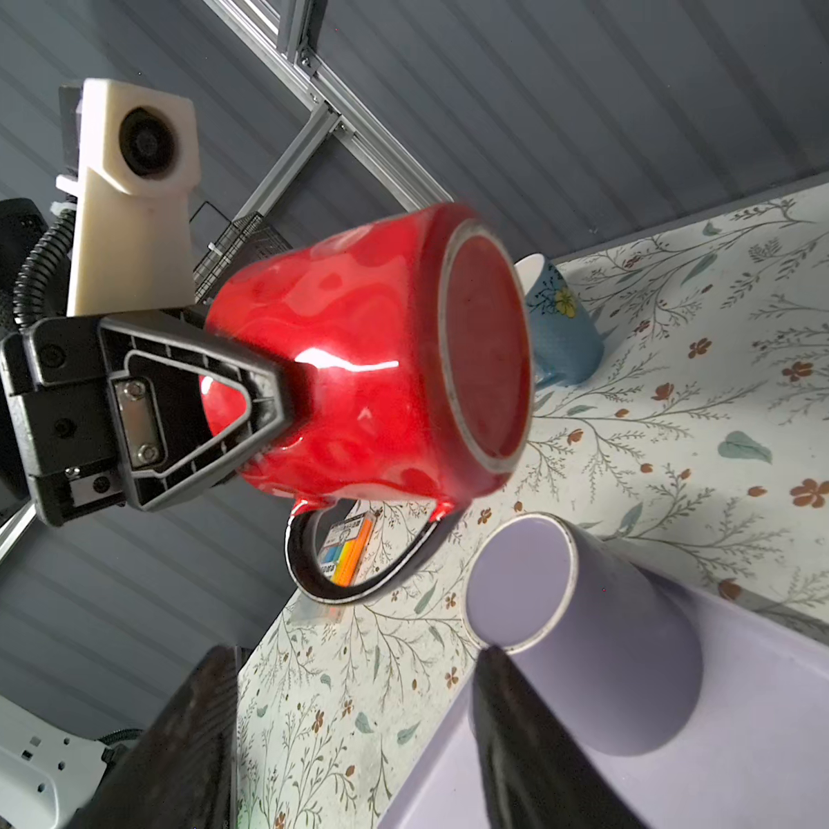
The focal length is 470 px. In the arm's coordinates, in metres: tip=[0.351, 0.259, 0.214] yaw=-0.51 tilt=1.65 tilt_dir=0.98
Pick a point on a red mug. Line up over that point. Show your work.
Red mug: pixel (387, 315)
Going straight down, the gripper lands: below the picture
Offset right in the picture ≈ 0.050 m
Offset up in the picture ≈ 0.041 m
Picture right, in the arm's axes = (cos(yaw), sin(yaw)) = (cos(-0.51), sin(-0.51)) = (0.873, -0.488)
Picture up, in the arm's axes = (-sin(yaw), cos(yaw)) = (0.488, 0.873)
Move = offset right * picture right + offset up * picture up = 0.050 * (0.873, -0.488) + 0.041 * (0.488, 0.873) = (0.064, 0.011) m
New position = tip + move = (0.351, 0.259) + (0.064, 0.011) = (0.415, 0.270) m
Length of the move = sqrt(0.064^2 + 0.011^2) = 0.065 m
Lined up before the move (within 0.02 m)? 0.065 >= 0.02, so no
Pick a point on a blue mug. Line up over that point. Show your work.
Blue mug: pixel (566, 338)
Going straight down, the gripper lands: below the picture
Offset right in the picture ≈ 0.121 m
Offset up in the picture ≈ 0.330 m
Picture right, in the arm's axes = (cos(yaw), sin(yaw)) = (cos(-0.51), sin(-0.51)) = (0.873, -0.488)
Picture up, in the arm's axes = (-sin(yaw), cos(yaw)) = (0.488, 0.873)
Move = offset right * picture right + offset up * picture up = 0.121 * (0.873, -0.488) + 0.330 * (0.488, 0.873) = (0.267, 0.229) m
New position = tip + move = (0.351, 0.259) + (0.267, 0.229) = (0.618, 0.488) m
Length of the move = sqrt(0.267^2 + 0.229^2) = 0.352 m
Lined up before the move (within 0.02 m)? 0.352 >= 0.02, so no
